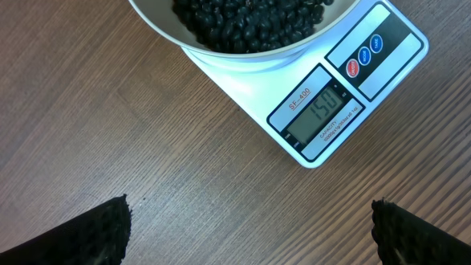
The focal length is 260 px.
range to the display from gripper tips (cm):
14.5
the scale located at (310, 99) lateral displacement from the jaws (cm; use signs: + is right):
+4.6
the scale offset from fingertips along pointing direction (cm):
13.7
